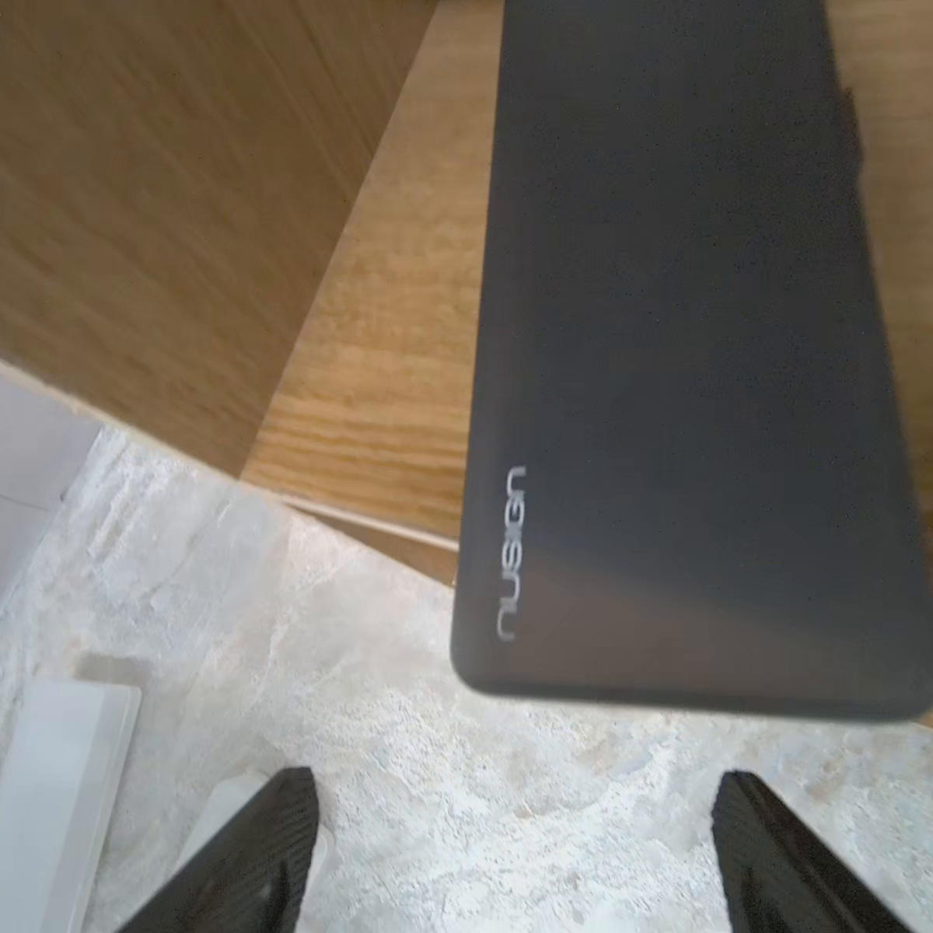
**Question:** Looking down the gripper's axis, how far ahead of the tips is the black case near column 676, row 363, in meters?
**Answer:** 0.031 m

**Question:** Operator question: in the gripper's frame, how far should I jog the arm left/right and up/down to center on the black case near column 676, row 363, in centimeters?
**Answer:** 2.8 cm right / 6.4 cm up

